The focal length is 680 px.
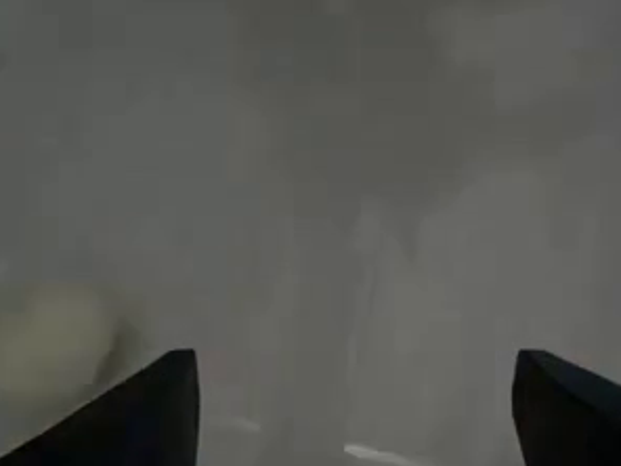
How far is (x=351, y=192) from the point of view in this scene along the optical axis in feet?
0.650

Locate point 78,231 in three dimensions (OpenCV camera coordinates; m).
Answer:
(-0.073, 0.000, 0.215)

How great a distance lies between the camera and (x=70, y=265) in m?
0.210

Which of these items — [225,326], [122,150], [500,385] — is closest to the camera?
[500,385]

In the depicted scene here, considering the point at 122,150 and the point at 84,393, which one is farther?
the point at 122,150

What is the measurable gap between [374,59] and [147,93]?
0.077 meters

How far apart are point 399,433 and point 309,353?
0.103ft

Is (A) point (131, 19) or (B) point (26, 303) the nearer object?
(B) point (26, 303)

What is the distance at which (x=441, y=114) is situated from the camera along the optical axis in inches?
7.96

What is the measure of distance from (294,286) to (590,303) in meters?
0.077

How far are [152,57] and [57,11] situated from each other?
0.052m

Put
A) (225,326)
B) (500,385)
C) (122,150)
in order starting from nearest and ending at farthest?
1. (500,385)
2. (225,326)
3. (122,150)

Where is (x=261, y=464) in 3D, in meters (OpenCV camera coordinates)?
(-0.013, 0.059, 0.171)

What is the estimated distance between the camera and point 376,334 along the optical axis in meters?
0.179

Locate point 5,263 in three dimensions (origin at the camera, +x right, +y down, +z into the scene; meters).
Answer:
(-0.098, 0.010, 0.216)

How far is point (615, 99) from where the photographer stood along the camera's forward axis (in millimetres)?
191

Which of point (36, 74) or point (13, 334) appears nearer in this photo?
point (13, 334)

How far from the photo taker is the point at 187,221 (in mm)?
207

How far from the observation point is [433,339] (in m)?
0.175

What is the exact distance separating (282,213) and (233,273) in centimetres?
2.3

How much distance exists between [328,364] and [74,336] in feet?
0.253

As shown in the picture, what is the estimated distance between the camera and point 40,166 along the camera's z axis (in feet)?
0.754

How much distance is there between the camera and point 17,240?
21.9 cm
